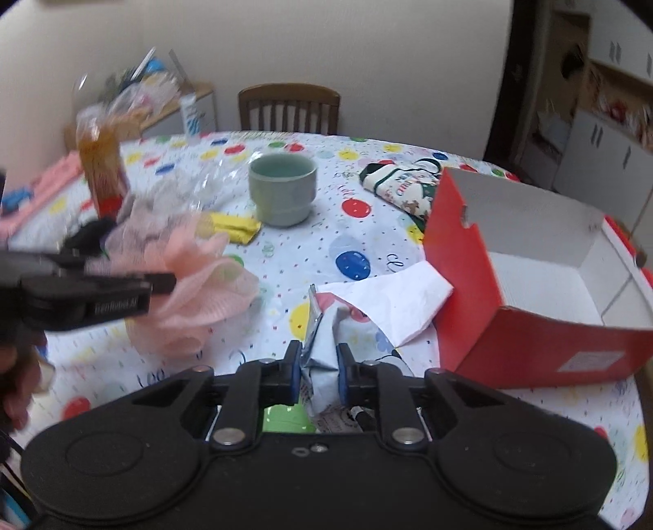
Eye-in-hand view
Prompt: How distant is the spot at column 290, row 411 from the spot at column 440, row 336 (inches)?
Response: 5.9 inches.

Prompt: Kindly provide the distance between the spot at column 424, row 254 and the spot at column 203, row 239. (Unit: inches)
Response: 10.2 inches.

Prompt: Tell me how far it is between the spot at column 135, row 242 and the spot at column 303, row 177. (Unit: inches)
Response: 8.0 inches.

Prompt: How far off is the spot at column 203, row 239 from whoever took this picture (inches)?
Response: 9.1 inches.

